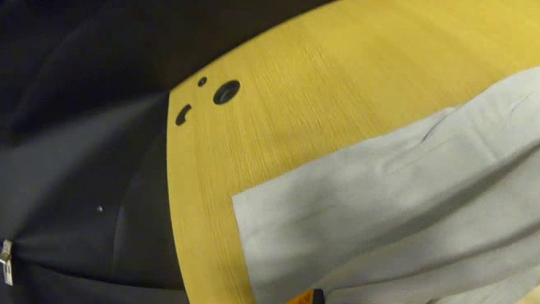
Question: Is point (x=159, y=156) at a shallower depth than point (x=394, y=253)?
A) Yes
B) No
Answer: B

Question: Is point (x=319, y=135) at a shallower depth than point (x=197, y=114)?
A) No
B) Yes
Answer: B

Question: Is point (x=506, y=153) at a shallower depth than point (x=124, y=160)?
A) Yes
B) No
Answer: A

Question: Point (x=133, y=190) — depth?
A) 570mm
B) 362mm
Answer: A

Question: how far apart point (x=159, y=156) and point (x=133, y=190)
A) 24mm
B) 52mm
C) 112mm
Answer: C

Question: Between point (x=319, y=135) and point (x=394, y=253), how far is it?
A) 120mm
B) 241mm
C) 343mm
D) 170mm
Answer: D

